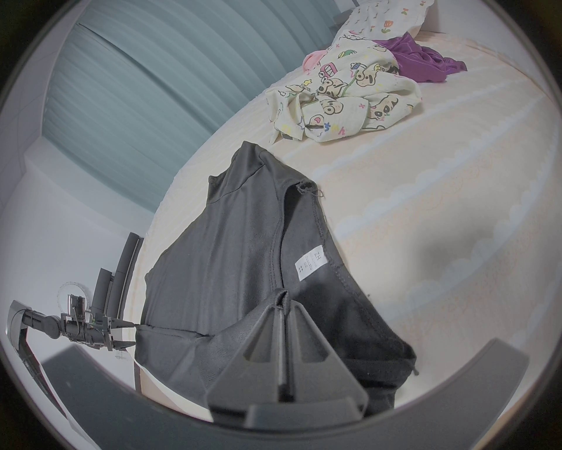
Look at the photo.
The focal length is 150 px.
[request] whats closer to the camera the point at <320, 185> or the point at <219, 203>
[reply] point at <320, 185>
[request] distance from camera to the point at <406, 269> (inches)?
[reply] 3.4
[request] Camera-to-point at <402, 158> range (inches)?
[reply] 4.8
[request] Depth of the point at <279, 106> from the viewer (inches)?
[reply] 9.0
[request] Find the distance between the point at <153, 255> and the camera. I need it in inches.
[reply] 19.6
[request] Depth of the point at <389, 246> from the viewer (inches)?
[reply] 4.0
[request] Distance from the point at <219, 203> to the point at <406, 269> (inches)?
[reply] 11.7
